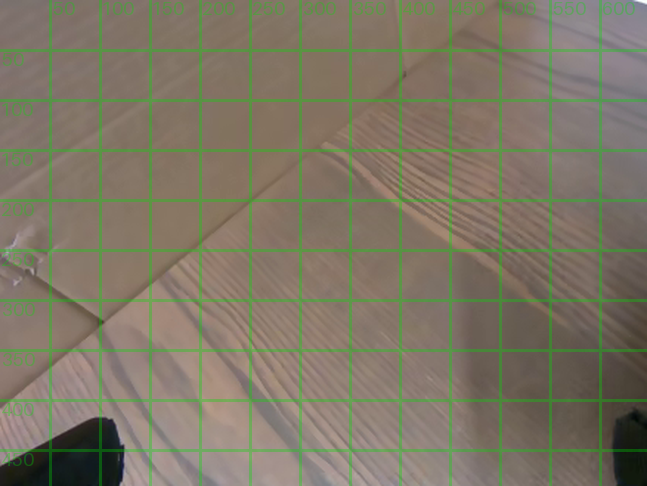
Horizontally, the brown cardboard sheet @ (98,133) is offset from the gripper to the left.
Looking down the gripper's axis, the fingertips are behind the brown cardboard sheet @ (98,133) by 26 cm.
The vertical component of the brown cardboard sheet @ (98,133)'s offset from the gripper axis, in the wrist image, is 1 cm up.
